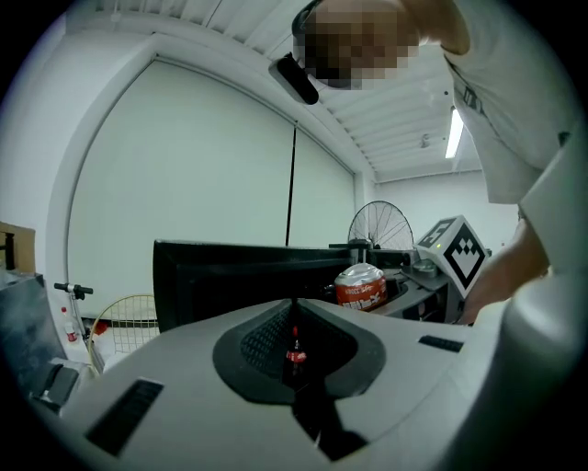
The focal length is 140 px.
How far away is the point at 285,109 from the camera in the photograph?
124.6 cm

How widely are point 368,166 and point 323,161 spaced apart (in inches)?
63.17

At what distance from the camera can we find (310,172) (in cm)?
162.3

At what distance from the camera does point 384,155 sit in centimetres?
234.9

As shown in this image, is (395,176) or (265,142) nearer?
(265,142)

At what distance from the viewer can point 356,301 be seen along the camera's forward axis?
0.137 meters

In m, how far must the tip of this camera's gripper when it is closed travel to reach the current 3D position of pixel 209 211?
0.987

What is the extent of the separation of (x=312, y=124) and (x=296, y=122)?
0.780 feet

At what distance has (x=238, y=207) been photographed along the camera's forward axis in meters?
1.021

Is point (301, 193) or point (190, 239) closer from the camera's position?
point (190, 239)

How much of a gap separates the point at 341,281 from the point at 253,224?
1051 millimetres

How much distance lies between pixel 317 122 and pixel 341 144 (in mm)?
586

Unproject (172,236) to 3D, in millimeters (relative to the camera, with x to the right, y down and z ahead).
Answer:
(-752, 10, 696)

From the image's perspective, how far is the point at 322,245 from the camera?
1797 millimetres

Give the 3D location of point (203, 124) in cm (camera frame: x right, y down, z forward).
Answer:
(-67.4, -82.5, 76.0)

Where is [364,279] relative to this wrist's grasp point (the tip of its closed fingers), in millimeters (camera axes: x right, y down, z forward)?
(70, -5, 30)

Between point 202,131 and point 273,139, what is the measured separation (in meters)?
0.682

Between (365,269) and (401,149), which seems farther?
(401,149)

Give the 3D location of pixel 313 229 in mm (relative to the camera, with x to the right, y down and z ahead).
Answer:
(239, -70, 1675)

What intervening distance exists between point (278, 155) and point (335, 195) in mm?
1127

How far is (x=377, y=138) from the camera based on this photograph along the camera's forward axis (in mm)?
1918

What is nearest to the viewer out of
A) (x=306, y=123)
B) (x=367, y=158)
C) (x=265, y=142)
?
(x=265, y=142)

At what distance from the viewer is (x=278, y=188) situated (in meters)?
1.301

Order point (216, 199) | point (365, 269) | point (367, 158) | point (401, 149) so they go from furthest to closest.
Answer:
point (367, 158)
point (401, 149)
point (216, 199)
point (365, 269)

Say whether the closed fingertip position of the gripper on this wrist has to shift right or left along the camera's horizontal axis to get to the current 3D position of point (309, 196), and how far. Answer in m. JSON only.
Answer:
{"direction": "right", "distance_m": 0.171}

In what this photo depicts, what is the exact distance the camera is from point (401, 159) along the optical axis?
2370 millimetres
